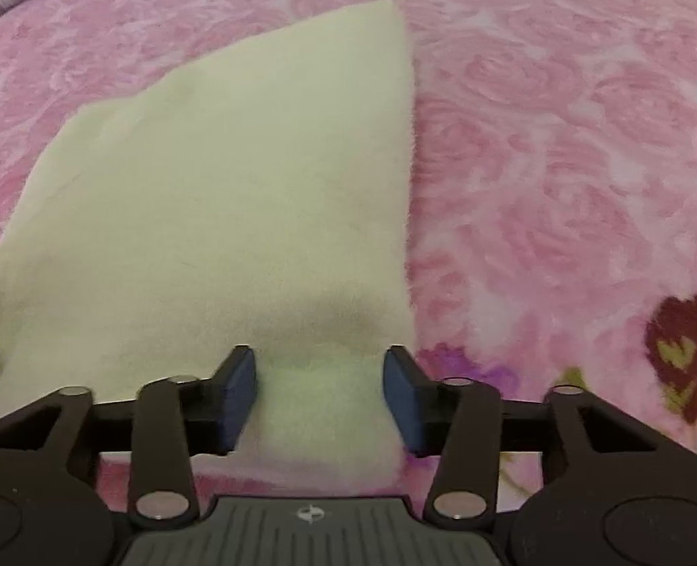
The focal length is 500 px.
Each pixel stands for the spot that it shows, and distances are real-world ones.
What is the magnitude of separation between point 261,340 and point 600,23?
0.418 m

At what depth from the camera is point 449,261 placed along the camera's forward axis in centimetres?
24.5

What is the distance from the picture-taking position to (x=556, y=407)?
0.087 meters

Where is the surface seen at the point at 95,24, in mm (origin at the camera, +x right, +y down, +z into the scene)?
(-366, -373, 589)

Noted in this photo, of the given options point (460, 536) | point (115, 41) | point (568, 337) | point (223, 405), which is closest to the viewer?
point (460, 536)

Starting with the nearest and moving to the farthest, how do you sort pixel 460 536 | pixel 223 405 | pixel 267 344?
pixel 460 536 → pixel 223 405 → pixel 267 344

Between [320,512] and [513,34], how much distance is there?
1.385 ft

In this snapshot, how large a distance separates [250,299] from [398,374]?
69mm

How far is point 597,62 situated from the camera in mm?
330

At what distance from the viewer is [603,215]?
0.244 metres

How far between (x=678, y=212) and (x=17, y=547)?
0.992 feet

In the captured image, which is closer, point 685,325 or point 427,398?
point 427,398

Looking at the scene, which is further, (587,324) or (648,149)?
(648,149)

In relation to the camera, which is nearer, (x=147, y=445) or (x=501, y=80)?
(x=147, y=445)

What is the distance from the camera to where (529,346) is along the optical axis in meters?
0.210

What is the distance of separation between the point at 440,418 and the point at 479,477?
0.091 feet

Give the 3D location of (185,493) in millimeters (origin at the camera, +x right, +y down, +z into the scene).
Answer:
(-22, 29, 61)

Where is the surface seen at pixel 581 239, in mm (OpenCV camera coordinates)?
(120, -21, 238)

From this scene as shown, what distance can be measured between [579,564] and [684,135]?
323mm

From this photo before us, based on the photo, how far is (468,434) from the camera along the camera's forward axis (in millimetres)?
80

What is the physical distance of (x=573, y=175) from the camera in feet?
0.868

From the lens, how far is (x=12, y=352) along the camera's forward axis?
6.72 inches

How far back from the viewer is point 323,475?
144 millimetres
